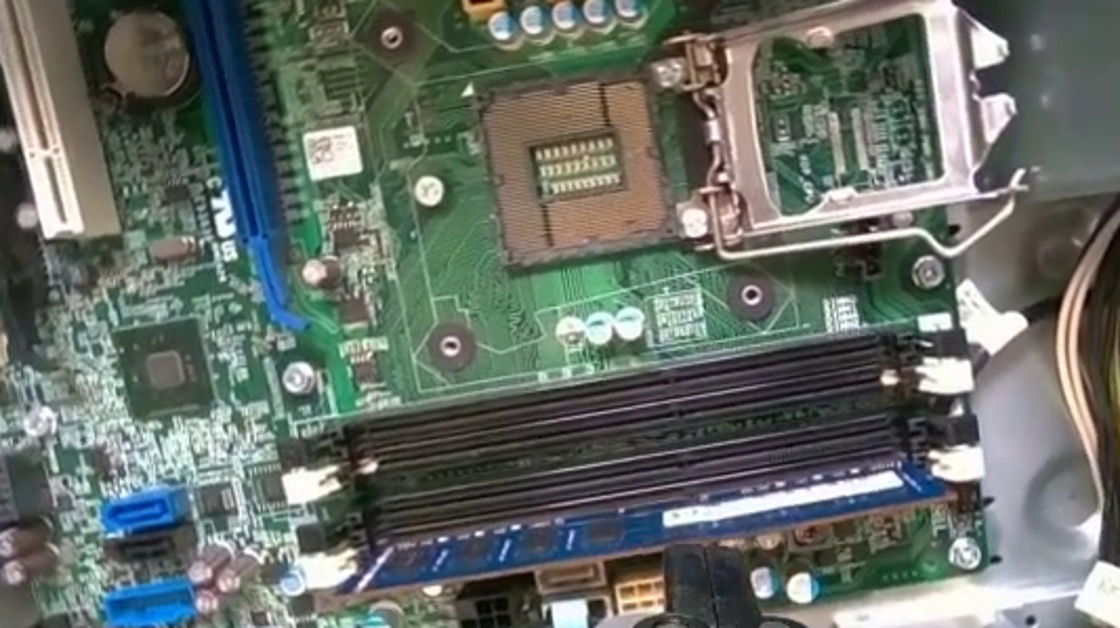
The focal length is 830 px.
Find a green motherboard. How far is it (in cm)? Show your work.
Position in the image: (463, 1)
Opposite edges: (43, 273), (944, 273)
Size in the image = 944 − 43 = 901 px
Real size ≈ 22.0 cm
Distance from the camera = focal length × real size / size in the image = 830 × 22.0 / 901 = 20.3 cm
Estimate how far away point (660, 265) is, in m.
0.202
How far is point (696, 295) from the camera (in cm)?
20.3
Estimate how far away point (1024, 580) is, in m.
0.220
